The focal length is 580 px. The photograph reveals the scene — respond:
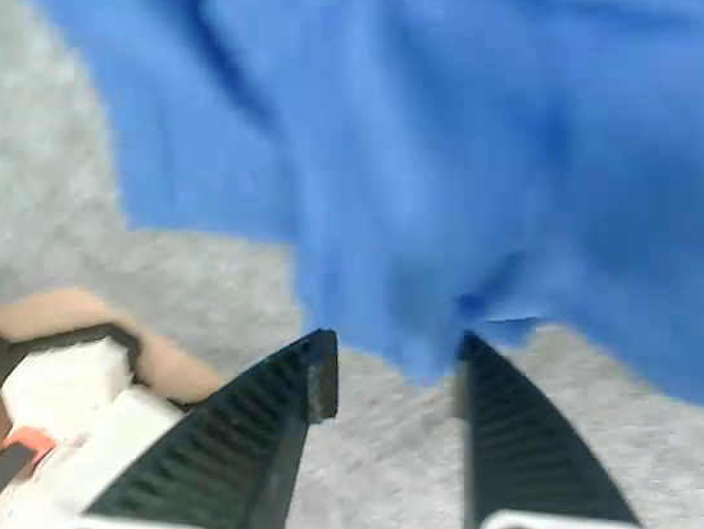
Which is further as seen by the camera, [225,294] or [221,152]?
[225,294]

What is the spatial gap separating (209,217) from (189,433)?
0.357ft

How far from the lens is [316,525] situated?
0.999ft

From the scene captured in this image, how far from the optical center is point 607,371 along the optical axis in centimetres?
20.8

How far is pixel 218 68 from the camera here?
160 mm

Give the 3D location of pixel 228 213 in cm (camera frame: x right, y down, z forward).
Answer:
(-4.1, -1.7, 19.2)

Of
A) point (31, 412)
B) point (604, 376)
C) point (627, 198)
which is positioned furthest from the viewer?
point (31, 412)

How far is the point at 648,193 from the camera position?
0.481ft

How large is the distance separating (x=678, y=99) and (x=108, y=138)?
0.533ft

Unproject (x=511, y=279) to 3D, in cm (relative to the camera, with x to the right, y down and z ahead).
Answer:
(4.6, 0.4, 16.7)

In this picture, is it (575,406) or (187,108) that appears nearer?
(187,108)

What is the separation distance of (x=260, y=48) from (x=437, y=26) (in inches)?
1.87

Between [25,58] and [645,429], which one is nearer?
[25,58]

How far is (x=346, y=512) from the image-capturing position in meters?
0.292

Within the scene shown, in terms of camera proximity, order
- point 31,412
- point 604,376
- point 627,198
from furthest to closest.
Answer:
point 31,412 > point 604,376 > point 627,198

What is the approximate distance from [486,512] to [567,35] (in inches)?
4.39

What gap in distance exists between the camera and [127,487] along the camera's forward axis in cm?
8.5

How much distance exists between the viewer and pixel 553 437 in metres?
0.097

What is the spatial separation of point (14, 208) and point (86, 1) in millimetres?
91

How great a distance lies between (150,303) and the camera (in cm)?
22.8

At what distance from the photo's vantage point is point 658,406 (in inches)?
8.42

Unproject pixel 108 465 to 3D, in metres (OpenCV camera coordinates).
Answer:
(-0.095, 0.078, 0.232)

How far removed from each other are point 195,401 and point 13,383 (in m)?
0.077
